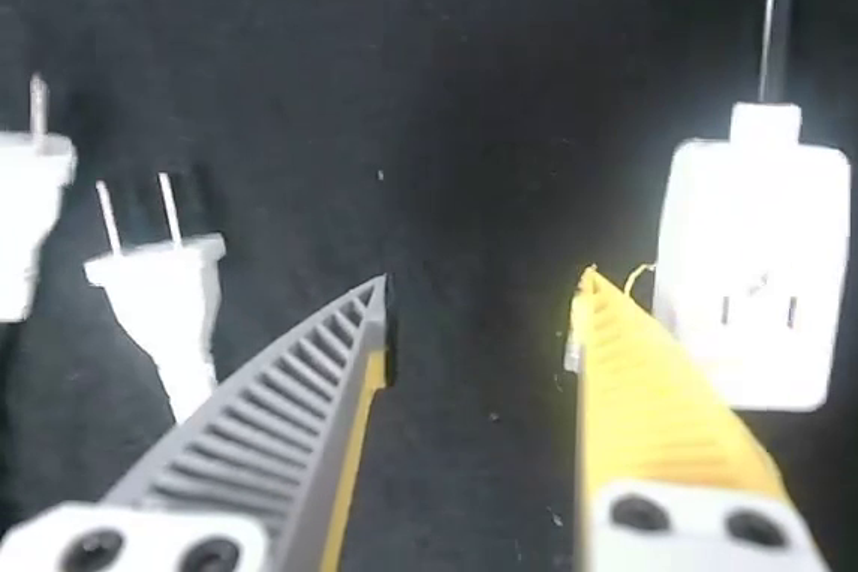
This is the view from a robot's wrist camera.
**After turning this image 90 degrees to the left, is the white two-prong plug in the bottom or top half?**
bottom

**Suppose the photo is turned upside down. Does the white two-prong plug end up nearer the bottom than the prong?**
no

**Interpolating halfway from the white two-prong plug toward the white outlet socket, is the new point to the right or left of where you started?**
right

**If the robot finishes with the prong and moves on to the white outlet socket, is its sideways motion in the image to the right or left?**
right

